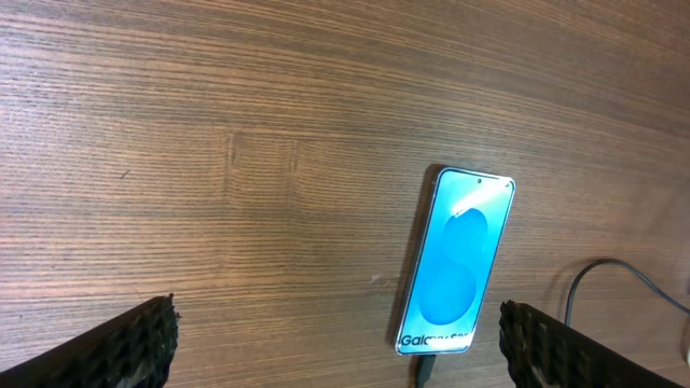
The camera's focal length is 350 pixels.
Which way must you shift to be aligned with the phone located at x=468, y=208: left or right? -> right
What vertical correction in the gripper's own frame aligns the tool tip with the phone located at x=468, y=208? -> 4.8 cm down
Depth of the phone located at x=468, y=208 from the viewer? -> about 25.3 cm
